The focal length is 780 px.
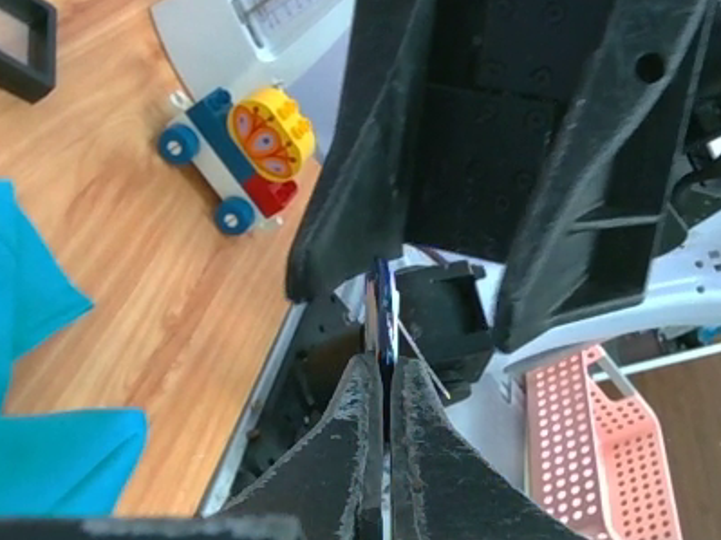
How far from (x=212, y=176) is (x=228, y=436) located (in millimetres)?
190

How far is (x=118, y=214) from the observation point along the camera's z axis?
499 mm

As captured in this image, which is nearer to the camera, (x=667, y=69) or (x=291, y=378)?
(x=667, y=69)

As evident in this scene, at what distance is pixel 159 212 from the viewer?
533mm

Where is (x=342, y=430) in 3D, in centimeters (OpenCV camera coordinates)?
(-0.2, 2.1, 10.3)

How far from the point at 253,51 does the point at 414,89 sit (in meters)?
0.411

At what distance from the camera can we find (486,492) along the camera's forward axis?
0.084 m

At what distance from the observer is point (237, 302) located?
56.0 centimetres

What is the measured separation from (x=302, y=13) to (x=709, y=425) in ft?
11.330

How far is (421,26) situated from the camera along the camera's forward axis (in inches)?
8.36

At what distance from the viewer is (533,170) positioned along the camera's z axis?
22.8cm

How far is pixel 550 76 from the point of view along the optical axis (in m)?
0.221

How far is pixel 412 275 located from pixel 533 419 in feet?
1.406

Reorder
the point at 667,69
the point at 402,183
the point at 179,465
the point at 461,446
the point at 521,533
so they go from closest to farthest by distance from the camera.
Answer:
1. the point at 521,533
2. the point at 461,446
3. the point at 667,69
4. the point at 402,183
5. the point at 179,465

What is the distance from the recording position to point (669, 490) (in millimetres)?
929

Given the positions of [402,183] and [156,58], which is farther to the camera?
[156,58]

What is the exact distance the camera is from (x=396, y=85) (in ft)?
0.667

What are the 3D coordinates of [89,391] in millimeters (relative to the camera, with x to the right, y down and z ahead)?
(-144, 65, 423)

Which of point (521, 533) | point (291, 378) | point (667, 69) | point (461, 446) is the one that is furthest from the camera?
point (291, 378)

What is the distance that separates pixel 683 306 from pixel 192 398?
0.324 meters

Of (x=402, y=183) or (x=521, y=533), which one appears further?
(x=402, y=183)

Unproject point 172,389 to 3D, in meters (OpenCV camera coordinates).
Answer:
(-0.112, 0.071, 0.471)

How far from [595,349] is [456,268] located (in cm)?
50.0
